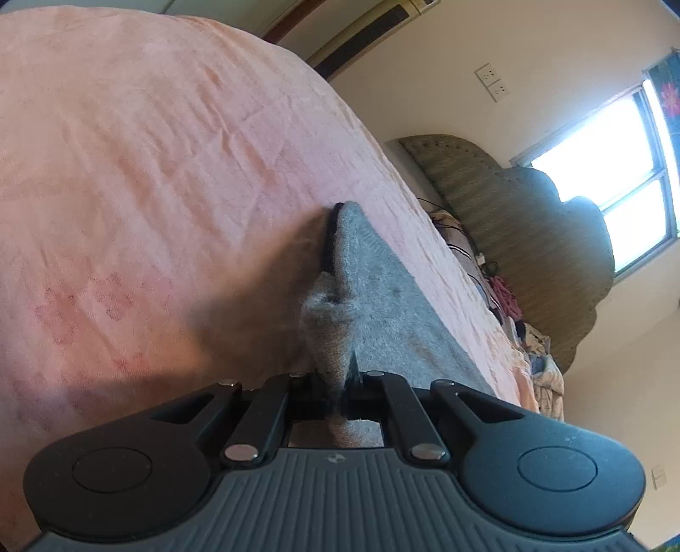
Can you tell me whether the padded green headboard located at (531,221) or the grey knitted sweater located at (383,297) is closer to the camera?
grey knitted sweater
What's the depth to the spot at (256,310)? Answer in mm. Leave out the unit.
182
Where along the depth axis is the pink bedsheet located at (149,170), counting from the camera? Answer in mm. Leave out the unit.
158
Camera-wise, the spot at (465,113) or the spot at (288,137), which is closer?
spot at (288,137)
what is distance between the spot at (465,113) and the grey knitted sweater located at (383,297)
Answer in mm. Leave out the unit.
1301
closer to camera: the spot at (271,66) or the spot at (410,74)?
spot at (271,66)
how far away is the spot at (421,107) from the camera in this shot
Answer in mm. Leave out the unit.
1205
